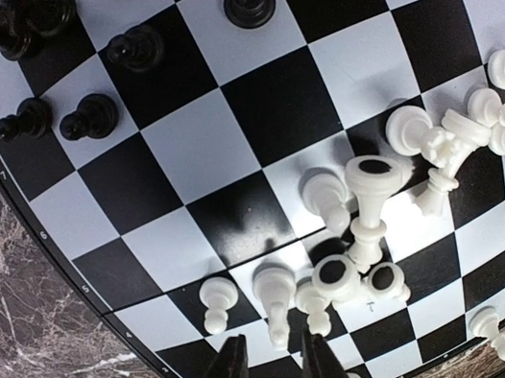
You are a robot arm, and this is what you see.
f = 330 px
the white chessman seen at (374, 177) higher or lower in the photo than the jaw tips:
Higher
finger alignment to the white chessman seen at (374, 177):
Right 3.1 cm / up 4.6 cm
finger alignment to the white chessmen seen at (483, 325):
Right 12.1 cm / down 5.1 cm
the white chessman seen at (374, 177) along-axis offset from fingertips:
2.8 cm
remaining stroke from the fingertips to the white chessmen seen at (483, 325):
3.6 cm
